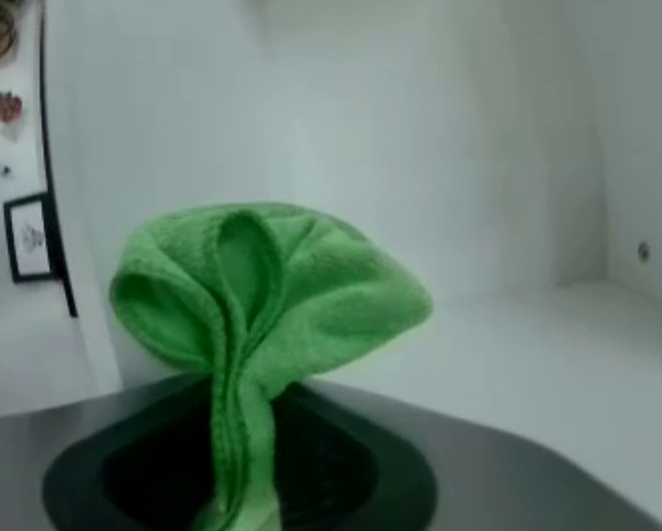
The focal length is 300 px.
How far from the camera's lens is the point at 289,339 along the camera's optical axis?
100mm

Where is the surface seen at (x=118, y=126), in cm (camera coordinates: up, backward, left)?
(5.7, -9.3, 8.4)

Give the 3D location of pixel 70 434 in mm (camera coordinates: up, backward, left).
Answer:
(-41, -47, 54)

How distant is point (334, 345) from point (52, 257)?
52.2 centimetres

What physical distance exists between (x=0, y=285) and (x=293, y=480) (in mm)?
631

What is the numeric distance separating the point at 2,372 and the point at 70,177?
66.5 centimetres

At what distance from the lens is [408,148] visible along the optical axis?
276 mm

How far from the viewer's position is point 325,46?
10.17 inches

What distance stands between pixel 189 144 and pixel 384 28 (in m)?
0.241

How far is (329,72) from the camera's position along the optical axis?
0.869 feet

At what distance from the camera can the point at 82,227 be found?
0.082 m

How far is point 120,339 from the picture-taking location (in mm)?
91

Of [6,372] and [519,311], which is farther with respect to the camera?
[6,372]

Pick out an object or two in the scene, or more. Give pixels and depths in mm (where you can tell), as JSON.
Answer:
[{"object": "green cloth", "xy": [261, 297], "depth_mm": 104}, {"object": "shelf board", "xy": [601, 356]}]

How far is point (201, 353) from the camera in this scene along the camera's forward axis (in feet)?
0.320

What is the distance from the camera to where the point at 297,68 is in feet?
0.875

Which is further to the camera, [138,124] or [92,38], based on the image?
[138,124]

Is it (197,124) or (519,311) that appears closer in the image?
(197,124)
